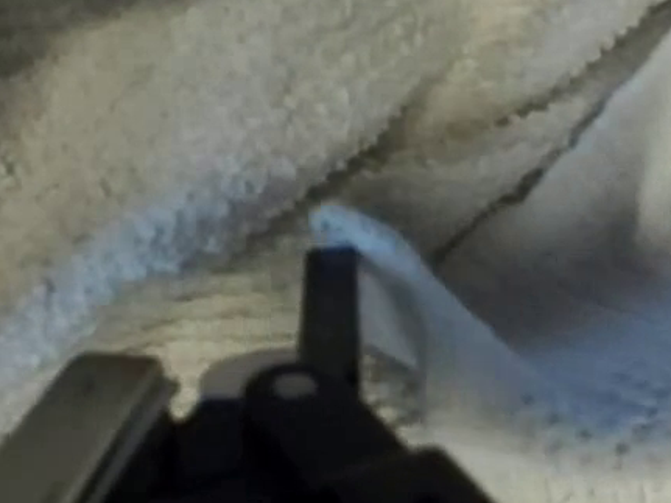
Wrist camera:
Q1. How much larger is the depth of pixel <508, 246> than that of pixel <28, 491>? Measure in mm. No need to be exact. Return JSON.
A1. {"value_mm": 87}

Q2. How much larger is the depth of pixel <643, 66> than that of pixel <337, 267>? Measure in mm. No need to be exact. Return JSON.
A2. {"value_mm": 36}

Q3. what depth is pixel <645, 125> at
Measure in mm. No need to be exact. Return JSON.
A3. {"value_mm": 190}

